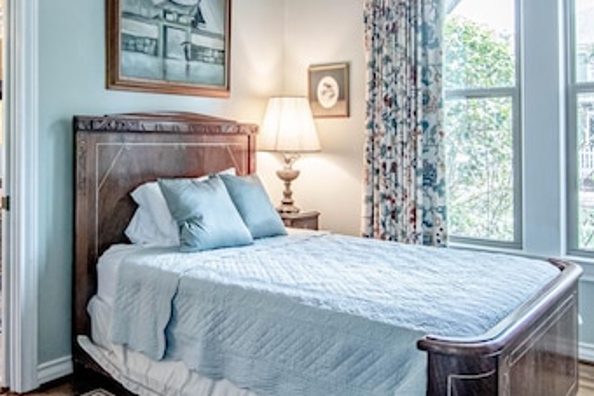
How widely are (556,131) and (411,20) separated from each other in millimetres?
1098

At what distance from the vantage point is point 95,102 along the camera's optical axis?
9.77ft

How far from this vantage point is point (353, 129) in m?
4.21

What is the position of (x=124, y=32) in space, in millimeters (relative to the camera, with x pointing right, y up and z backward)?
(-987, 949, -3080)

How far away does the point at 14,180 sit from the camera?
2.64 m

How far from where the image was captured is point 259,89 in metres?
4.25

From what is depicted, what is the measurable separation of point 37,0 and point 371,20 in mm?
2201

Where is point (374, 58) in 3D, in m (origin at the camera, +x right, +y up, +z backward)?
(0.52, 0.96, -3.88)

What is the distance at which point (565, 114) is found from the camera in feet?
11.5

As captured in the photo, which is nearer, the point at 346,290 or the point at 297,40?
the point at 346,290

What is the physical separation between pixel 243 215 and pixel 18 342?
1.31 m

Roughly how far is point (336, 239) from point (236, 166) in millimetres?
1007

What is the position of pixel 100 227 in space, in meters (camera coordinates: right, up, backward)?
(-1.06, -0.16, -2.97)

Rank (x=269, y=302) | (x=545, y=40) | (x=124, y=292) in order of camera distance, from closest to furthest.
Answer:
(x=269, y=302)
(x=124, y=292)
(x=545, y=40)

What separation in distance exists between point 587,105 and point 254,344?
2487mm

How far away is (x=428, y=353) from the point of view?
178cm

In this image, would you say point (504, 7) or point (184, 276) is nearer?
point (184, 276)

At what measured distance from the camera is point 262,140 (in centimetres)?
412

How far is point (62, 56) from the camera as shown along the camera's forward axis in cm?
277

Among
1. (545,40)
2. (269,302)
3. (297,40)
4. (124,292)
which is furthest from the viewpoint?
(297,40)

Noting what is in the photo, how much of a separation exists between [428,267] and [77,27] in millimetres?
2131

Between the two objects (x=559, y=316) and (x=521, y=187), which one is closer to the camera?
(x=559, y=316)

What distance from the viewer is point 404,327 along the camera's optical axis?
1.88m
